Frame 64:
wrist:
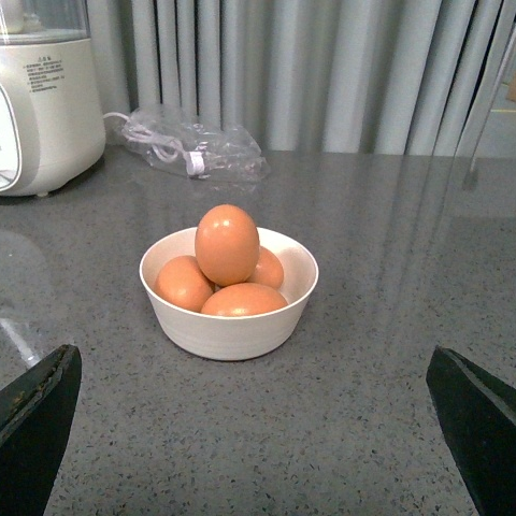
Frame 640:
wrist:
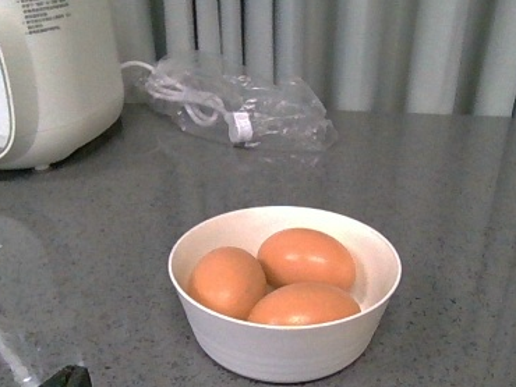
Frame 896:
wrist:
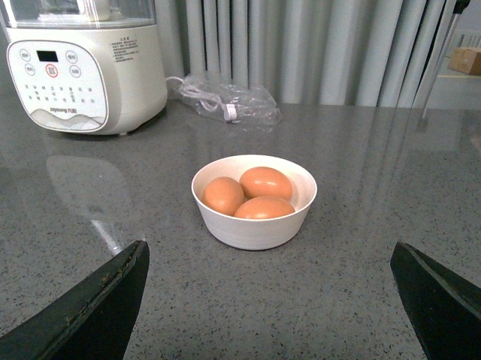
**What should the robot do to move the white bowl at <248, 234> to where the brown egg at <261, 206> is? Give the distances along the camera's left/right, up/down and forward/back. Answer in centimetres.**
right by 1.1; up by 2.3; forward by 0.8

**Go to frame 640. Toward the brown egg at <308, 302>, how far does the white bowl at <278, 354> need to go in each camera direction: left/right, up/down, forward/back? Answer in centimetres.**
right by 1.4; up by 2.3; forward by 0.8

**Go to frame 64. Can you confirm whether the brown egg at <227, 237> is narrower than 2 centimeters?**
no

